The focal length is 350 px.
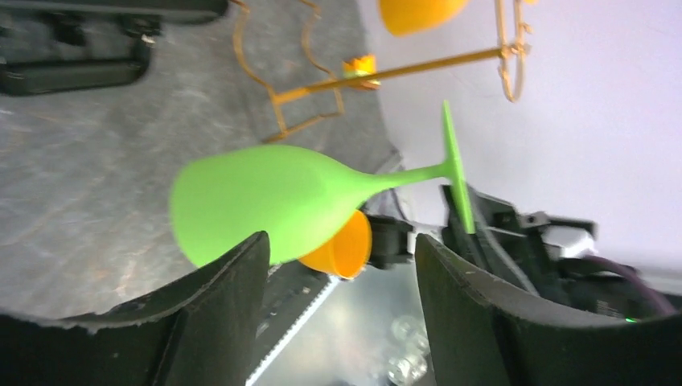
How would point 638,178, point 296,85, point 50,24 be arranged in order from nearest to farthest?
point 50,24, point 296,85, point 638,178

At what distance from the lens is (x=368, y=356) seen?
30.98 inches

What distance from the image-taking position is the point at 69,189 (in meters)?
0.325

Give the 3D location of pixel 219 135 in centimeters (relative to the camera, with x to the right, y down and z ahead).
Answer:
(-16.7, -7.7, 45.7)

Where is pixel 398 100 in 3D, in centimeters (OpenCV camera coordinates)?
(12.2, -22.2, 81.8)

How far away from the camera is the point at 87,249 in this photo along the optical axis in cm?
33.8

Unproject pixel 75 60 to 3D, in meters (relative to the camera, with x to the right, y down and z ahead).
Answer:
(-0.244, -0.120, 0.309)

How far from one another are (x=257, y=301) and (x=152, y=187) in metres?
0.323

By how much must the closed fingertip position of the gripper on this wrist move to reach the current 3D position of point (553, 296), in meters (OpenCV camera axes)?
(0.141, 0.050, 0.082)

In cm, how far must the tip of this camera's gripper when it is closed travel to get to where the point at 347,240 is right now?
31.1

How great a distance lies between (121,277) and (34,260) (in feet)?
0.247

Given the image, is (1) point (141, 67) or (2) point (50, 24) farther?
(1) point (141, 67)

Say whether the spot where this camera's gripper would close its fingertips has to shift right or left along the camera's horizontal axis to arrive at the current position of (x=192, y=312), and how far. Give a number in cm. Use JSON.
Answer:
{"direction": "left", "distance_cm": 3.0}

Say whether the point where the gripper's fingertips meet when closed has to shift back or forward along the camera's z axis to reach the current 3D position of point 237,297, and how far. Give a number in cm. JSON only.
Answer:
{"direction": "back", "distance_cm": 4.6}

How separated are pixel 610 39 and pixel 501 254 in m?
0.576

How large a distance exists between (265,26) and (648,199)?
751 mm

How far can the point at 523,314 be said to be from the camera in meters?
0.064

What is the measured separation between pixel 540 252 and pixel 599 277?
0.084 meters

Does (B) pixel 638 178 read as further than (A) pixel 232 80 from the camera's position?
Yes

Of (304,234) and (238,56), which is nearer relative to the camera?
(304,234)

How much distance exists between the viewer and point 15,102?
29.3 centimetres

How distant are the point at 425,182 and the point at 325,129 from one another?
364 mm

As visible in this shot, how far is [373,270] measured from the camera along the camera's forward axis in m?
0.792

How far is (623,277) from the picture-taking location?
0.284 meters

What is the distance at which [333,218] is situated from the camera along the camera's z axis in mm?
194

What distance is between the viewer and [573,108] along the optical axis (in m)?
0.643

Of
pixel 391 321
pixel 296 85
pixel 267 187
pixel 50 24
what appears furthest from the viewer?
pixel 391 321
